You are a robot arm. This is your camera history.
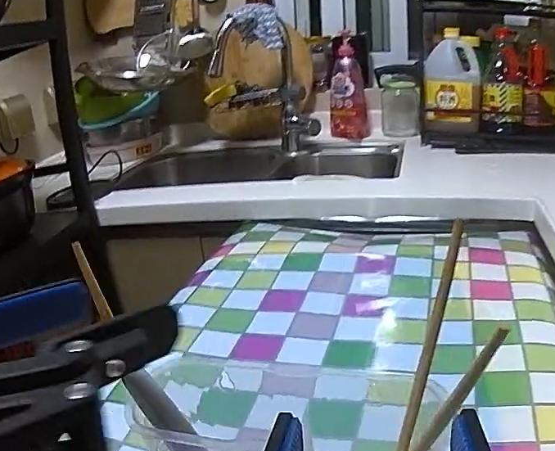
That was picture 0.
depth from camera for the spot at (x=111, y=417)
Approx. 443 mm
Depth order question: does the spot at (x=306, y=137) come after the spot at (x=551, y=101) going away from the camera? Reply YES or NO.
YES
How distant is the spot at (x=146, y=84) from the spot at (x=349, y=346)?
Approx. 988 mm
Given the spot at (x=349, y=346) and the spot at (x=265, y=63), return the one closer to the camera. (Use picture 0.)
The spot at (x=349, y=346)
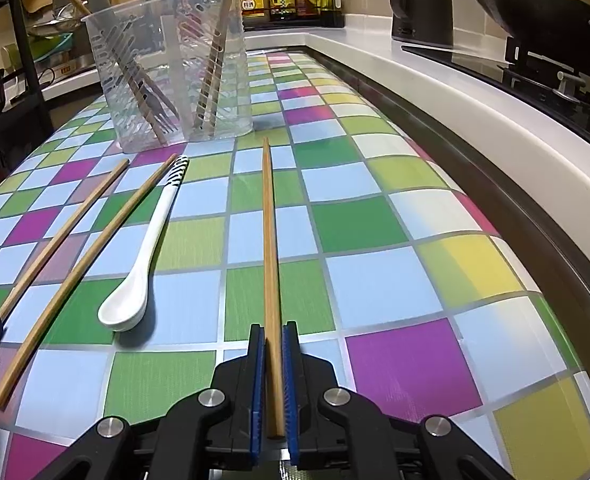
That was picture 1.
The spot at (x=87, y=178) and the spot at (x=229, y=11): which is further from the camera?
The spot at (x=87, y=178)
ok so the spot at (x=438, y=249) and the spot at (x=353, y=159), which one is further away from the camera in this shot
The spot at (x=353, y=159)
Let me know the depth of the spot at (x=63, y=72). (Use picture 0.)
Approx. 840 mm
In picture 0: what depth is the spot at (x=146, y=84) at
Approx. 1253 mm
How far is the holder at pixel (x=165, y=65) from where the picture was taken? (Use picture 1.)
Approx. 254 mm
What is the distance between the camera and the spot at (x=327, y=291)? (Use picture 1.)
Approx. 150 mm
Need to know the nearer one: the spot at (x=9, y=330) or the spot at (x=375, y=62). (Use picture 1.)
The spot at (x=9, y=330)
